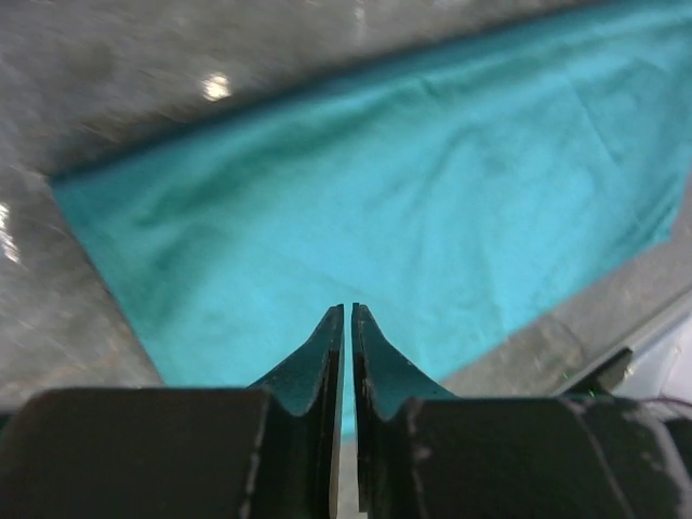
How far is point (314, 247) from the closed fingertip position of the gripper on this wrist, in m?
0.071

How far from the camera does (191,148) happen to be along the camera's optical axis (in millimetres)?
161

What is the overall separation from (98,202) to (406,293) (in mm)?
176

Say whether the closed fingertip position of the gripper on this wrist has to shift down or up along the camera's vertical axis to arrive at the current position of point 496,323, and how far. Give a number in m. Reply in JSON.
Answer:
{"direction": "down", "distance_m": 0.032}

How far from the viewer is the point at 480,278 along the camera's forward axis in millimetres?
304

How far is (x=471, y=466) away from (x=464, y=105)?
0.223m

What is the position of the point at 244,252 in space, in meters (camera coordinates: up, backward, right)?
(0.004, -0.194, -0.049)

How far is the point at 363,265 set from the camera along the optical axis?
0.238 meters

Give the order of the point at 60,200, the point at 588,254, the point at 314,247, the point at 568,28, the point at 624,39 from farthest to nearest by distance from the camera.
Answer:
1. the point at 588,254
2. the point at 624,39
3. the point at 568,28
4. the point at 314,247
5. the point at 60,200

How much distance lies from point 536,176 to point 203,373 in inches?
9.50

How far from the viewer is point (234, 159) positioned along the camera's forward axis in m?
0.172

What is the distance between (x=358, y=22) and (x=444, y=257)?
0.489 feet

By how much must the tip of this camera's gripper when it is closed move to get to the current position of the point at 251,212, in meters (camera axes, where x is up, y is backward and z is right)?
(0.040, -0.037, -0.043)

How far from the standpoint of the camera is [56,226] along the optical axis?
5.88 inches

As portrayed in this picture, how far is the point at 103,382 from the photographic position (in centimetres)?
18.5

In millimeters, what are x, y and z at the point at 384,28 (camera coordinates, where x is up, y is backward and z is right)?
(100, -181, 14)

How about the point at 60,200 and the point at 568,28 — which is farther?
the point at 568,28

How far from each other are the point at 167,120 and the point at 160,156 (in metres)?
0.013

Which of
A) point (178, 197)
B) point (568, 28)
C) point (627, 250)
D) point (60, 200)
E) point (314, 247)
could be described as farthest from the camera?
point (627, 250)

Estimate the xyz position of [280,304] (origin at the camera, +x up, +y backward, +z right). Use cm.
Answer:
(-2.2, -21.8, -3.7)

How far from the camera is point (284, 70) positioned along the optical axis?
0.167 meters

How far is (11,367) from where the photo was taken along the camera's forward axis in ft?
0.533

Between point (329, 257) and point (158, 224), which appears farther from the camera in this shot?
point (329, 257)

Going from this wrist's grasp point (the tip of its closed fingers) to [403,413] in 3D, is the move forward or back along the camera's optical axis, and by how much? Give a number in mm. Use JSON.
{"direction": "back", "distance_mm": 116}

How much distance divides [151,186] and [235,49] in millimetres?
60

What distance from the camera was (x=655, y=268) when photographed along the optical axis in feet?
1.595

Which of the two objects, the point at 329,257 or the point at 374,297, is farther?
the point at 374,297
